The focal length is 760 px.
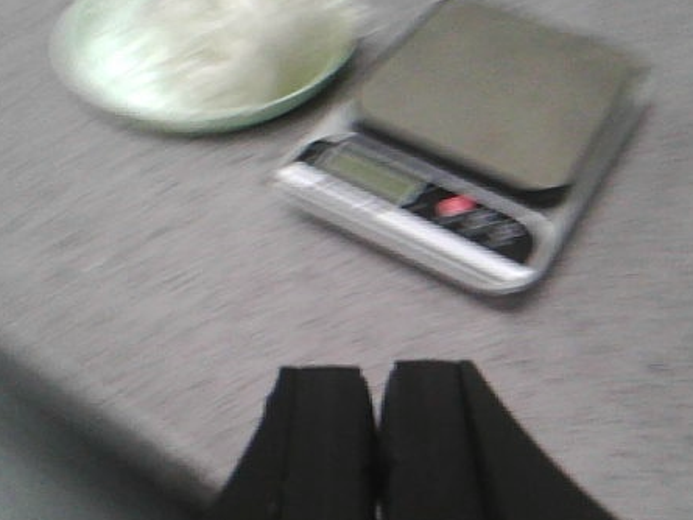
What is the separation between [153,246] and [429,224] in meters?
0.142

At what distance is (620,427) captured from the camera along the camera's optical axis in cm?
33.9

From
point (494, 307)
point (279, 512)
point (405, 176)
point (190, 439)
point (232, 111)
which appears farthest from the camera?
point (232, 111)

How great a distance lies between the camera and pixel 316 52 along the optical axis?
457 mm

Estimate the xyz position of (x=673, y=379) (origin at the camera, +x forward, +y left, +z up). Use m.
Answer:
(0.355, -0.150, -0.054)

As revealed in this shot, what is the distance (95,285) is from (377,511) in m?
0.323

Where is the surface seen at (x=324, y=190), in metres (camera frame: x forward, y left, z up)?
(0.399, 0.011, 0.036)

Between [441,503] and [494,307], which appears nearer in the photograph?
[441,503]

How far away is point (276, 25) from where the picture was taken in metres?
0.425

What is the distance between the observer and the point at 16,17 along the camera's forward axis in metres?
0.528

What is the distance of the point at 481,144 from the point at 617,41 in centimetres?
19.6

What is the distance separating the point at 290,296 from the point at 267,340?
27 mm

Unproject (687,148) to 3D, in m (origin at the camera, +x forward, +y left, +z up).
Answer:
(0.458, -0.206, 0.067)

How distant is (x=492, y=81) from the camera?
43.6cm

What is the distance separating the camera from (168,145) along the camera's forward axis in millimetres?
448

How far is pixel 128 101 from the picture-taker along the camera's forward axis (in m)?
0.458

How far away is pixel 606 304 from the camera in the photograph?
38.2 cm

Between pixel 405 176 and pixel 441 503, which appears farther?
pixel 405 176

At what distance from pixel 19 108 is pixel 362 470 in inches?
17.47

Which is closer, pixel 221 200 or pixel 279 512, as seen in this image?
pixel 279 512

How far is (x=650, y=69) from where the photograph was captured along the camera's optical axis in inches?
20.06

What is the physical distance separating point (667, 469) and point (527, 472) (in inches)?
10.84

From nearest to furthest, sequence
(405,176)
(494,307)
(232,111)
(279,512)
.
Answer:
1. (279,512)
2. (494,307)
3. (405,176)
4. (232,111)
